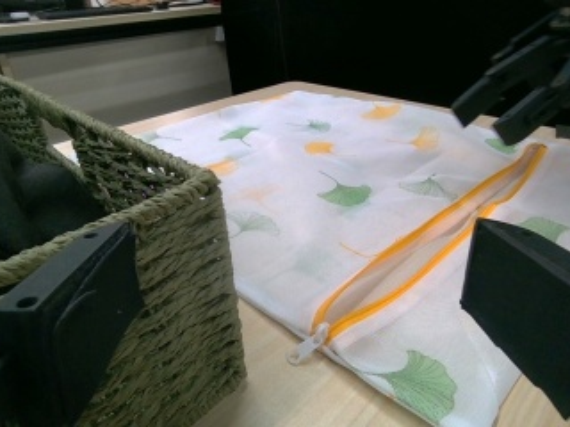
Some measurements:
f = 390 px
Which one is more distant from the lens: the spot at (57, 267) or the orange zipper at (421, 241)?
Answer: The orange zipper at (421, 241).
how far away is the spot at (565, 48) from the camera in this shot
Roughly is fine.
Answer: Approximately 311 mm.
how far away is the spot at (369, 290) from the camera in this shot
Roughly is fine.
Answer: Approximately 256 mm.
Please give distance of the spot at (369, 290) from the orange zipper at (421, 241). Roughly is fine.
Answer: Approximately 74 mm.
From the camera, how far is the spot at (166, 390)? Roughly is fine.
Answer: Approximately 160 mm.
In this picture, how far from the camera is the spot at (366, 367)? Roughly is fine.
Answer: Approximately 206 mm.
